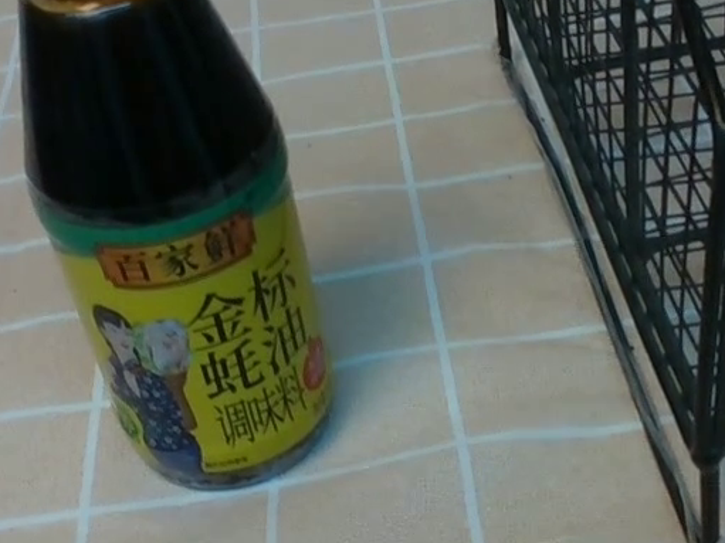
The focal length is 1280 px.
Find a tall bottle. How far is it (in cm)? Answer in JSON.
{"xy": [152, 131], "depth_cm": 24.8}
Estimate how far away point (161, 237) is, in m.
0.259
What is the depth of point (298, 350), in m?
0.301
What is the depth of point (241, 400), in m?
0.296
